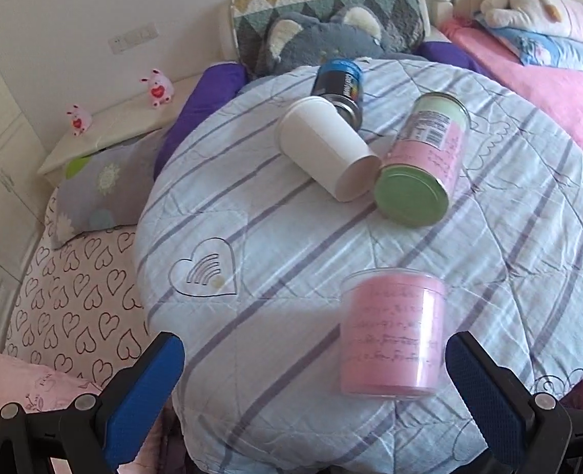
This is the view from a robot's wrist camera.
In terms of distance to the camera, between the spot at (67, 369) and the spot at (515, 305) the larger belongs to the spot at (67, 369).
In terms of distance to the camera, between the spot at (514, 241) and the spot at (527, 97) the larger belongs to the spot at (527, 97).
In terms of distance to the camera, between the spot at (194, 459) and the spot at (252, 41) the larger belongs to the spot at (252, 41).
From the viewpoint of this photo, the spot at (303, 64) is 0.88 m away.
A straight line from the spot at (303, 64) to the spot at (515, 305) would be 0.92 m long.
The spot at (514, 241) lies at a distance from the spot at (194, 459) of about 0.40 m.
